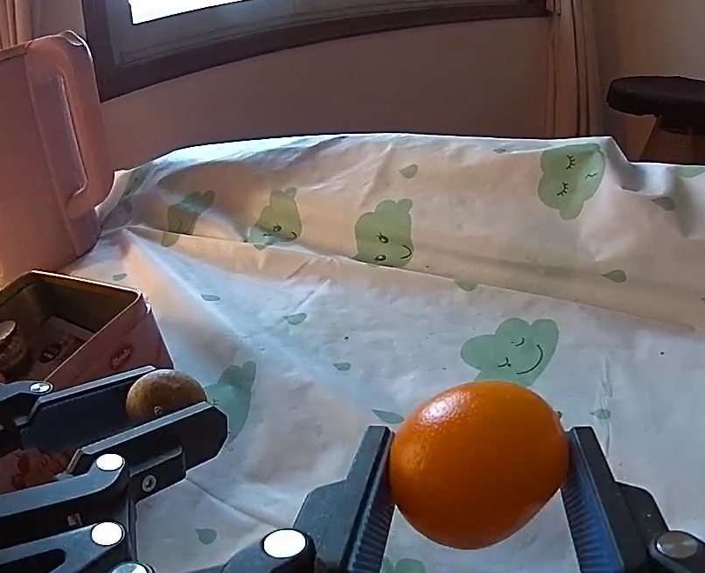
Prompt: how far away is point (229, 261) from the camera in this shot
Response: 38.0 centimetres

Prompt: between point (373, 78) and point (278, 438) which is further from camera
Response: point (373, 78)

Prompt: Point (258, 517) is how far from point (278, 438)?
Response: 4.1 centimetres

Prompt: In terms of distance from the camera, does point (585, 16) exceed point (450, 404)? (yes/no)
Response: yes

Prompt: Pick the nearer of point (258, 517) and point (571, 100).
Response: point (258, 517)

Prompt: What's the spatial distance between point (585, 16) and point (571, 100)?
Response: 38.1 centimetres

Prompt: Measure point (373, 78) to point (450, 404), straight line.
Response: 159.9 centimetres

